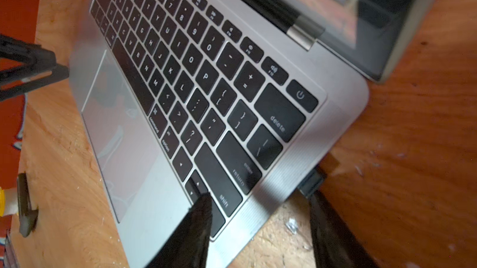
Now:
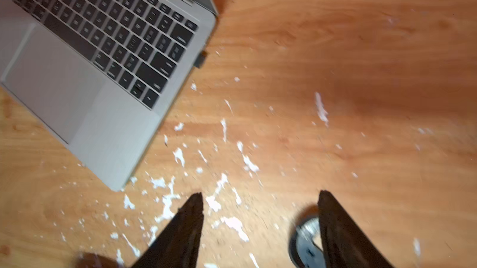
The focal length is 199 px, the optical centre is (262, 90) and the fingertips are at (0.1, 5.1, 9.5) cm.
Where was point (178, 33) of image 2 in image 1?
[273, 107]
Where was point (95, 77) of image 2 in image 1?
[149, 141]
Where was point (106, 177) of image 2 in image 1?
out of view
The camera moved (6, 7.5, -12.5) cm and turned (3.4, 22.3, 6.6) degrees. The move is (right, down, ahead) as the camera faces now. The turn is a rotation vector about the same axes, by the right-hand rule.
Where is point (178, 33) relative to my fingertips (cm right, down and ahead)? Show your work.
Same point in image 1: (273, 107)
Lens distortion: small
Without the rotation = (273, 107) rotated by (-3.4, -22.3, -6.6) degrees = (196, 124)
Parallax in y = 124 − 33 = 91 px
Pixels from centre = 124 − 90 = 34 px
Depth = (focal length × move down − pixels from centre × move ahead) / parallax = (199 × 7.5 − 34 × (-12.5)) / 91 = (1492.5 − (-425)) / 91 = 1917.5 / 91 = 21.1 cm
Right of the camera ≈ -8.8 cm
Down from the camera ≈ -5.6 cm
Offset = (right, down, depth) − fingertips = (-8.8, -5.6, 21.1) − (0.1, 5.1, 9.5) = (-8.9, -10.7, 11.6) cm
Between the fingers? no
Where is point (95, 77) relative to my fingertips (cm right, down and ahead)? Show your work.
Same point in image 1: (149, 141)
Lens distortion: small
Without the rotation = (149, 141) rotated by (-3.4, -22.3, -6.6) degrees = (15, 202)
Parallax in y = 202 − 77 = 125 px
Pixels from centre = 202 − 90 = 112 px
Depth = (focal length × move down − pixels from centre × move ahead) / parallax = (199 × 7.5 − 112 × (-12.5)) / 125 = (1492.5 − (-1400)) / 125 = 2892.5 / 125 = 23.1 cm
Right of the camera = (x − centre x) × depth / focal length = (95 − 262) × 23.1 / 199 = -19.4 cm
Down from the camera = (y − centre y) × depth / focal length = (77 − 90) × 23.1 / 199 = -1.5 cm
Offset = (right, down, depth) − fingertips = (-19.4, -1.5, 23.1) − (0.1, 5.1, 9.5) = (-19.5, -6.6, 13.6) cm
Between the fingers? no
